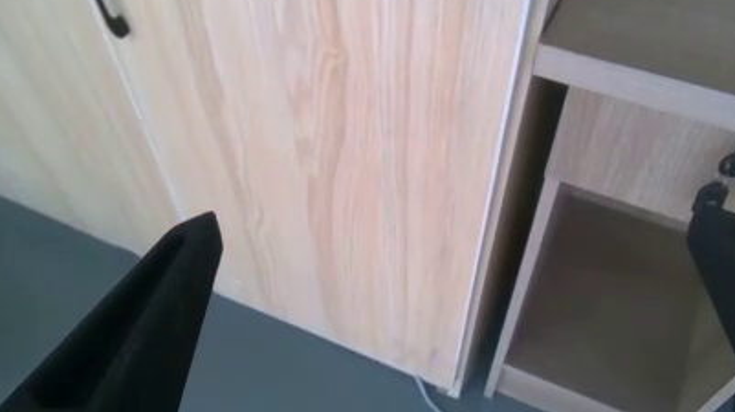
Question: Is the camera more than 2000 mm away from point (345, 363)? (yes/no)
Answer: No

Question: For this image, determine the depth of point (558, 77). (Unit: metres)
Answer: 0.45

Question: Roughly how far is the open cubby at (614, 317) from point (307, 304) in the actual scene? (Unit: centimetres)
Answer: 49

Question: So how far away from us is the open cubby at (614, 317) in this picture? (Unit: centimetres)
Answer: 93

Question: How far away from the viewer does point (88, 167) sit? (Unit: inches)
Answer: 34

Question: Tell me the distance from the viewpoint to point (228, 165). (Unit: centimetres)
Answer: 71

